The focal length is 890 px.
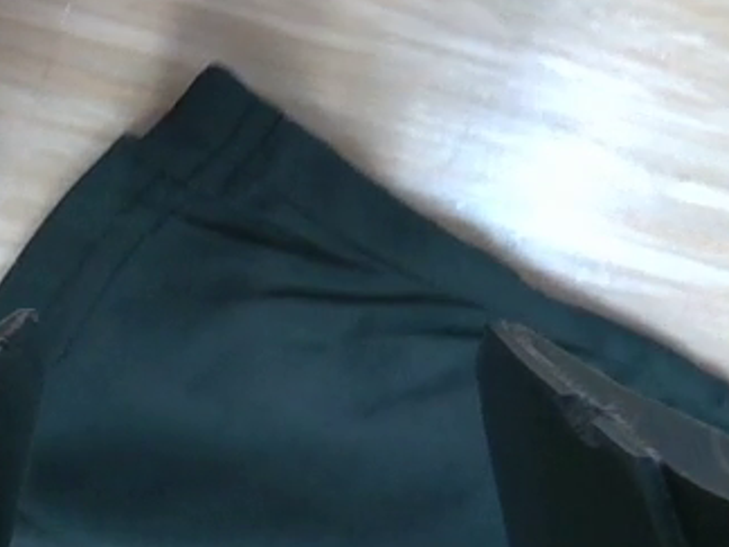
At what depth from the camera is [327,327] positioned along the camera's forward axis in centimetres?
19.1

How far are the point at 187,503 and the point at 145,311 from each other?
0.169ft

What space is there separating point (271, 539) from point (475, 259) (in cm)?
8.5

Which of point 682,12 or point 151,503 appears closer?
point 682,12

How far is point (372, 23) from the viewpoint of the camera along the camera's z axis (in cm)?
16.5

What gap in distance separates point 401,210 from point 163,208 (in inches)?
1.91

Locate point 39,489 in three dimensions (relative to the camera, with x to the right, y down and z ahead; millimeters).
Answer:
(-75, 50, 200)

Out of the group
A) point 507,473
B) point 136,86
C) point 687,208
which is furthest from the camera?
point 687,208

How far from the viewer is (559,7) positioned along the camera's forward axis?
169mm

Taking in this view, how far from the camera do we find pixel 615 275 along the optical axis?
19.8cm

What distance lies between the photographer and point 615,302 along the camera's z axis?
0.660 ft

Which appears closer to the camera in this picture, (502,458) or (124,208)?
(502,458)

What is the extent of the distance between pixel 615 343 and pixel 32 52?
0.454 feet

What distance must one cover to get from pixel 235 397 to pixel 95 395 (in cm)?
3.1

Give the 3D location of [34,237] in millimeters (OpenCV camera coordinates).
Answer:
(-67, -7, 174)

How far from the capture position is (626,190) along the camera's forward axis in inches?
7.44

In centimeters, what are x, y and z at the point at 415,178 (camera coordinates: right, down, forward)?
(1.0, -1.9, 18.1)

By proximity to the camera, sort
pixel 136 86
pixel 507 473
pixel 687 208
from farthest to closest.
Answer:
pixel 687 208
pixel 136 86
pixel 507 473

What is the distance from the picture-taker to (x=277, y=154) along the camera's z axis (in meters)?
0.173

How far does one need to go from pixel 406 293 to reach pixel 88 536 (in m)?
0.095

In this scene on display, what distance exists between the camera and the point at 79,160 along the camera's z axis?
0.169 meters

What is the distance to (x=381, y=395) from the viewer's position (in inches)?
7.93

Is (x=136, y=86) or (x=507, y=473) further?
(x=136, y=86)
